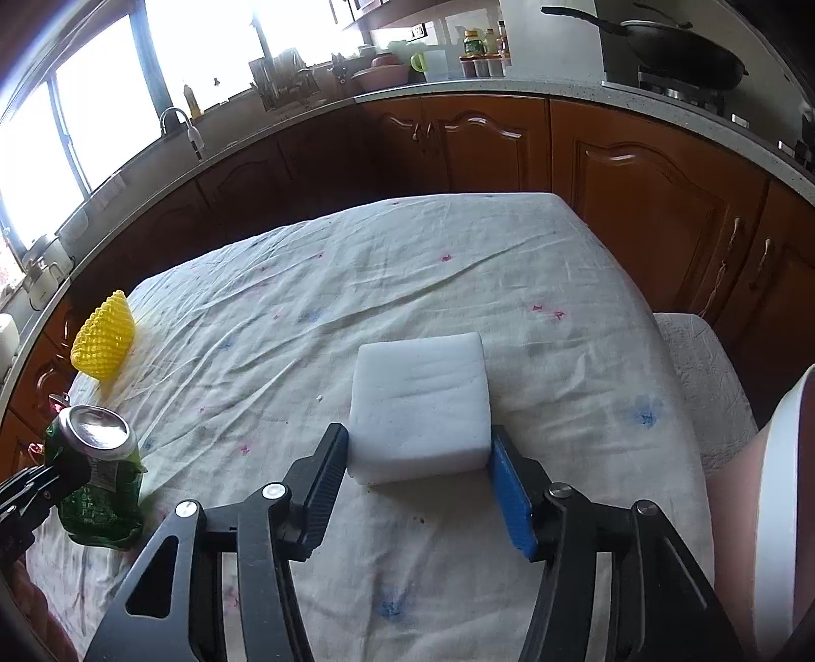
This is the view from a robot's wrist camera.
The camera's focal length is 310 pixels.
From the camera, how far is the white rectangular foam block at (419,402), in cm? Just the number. 12.2
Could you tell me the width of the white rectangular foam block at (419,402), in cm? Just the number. 5.6
